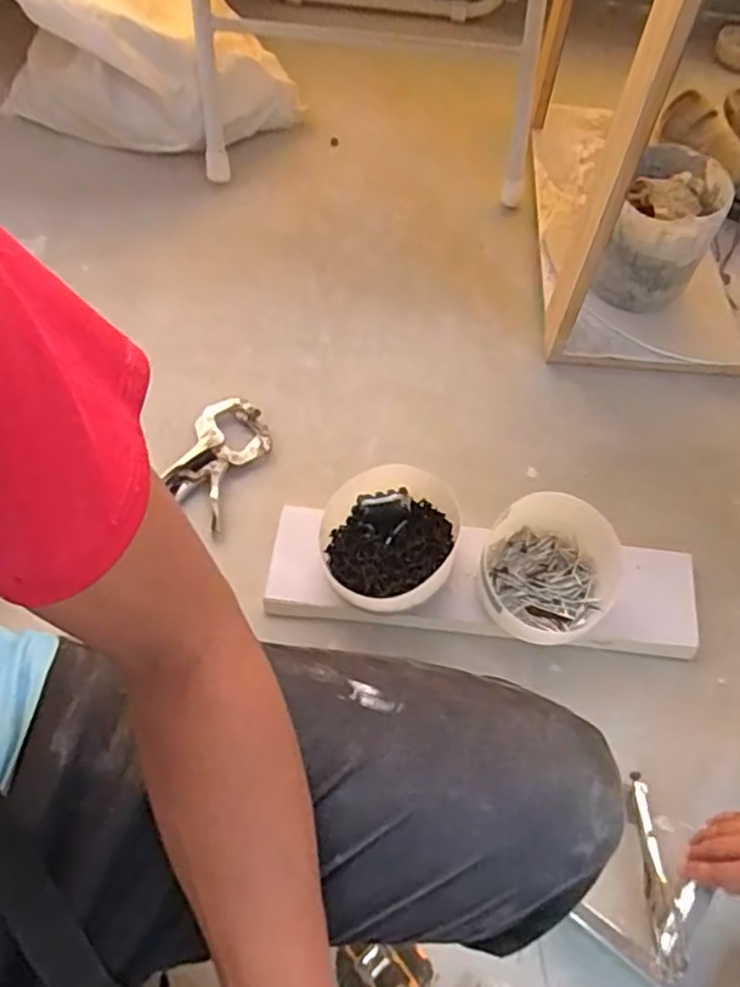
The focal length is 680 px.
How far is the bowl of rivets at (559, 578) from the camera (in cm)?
76.1
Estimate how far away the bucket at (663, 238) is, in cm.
93.7
